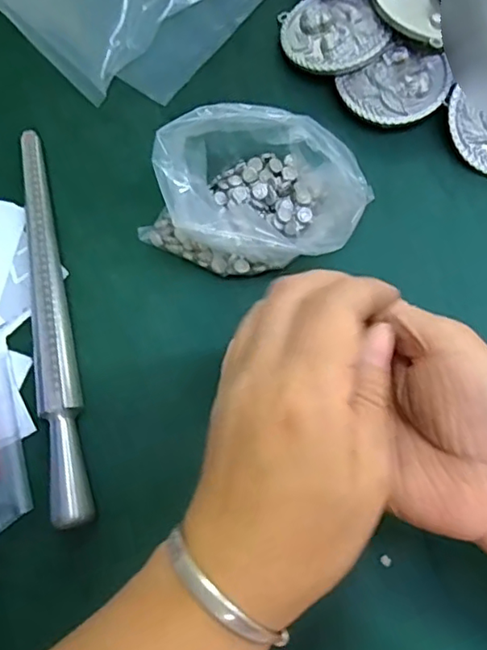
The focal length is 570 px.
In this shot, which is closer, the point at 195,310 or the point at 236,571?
the point at 236,571

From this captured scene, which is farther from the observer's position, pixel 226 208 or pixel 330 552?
pixel 226 208

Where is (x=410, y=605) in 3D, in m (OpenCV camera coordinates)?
(0.088, 0.147, 0.295)

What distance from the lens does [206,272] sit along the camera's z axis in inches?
13.61

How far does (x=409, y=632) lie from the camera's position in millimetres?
292

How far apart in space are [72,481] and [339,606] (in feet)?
0.51

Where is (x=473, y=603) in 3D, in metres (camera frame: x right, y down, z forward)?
(0.121, 0.146, 0.295)

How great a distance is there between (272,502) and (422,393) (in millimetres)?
82

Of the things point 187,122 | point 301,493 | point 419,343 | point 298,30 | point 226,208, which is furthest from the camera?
point 298,30

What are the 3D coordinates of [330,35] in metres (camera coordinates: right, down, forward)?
(0.057, -0.191, 0.380)

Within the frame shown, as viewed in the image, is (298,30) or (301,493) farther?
(298,30)

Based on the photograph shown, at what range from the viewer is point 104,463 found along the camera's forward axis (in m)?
0.31

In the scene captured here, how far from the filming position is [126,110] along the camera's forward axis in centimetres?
37.8

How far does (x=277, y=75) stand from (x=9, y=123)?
180 millimetres

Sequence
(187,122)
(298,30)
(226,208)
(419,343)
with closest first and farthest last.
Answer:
(419,343), (187,122), (226,208), (298,30)

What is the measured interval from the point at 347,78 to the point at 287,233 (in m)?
0.12

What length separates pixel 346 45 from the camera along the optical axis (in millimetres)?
374

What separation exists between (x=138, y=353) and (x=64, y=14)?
9.28 inches

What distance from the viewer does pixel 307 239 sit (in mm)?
326

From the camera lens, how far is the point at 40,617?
0.29 metres

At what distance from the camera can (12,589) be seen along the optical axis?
296 millimetres

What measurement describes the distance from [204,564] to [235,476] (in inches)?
1.21

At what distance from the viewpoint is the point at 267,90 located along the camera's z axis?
384mm
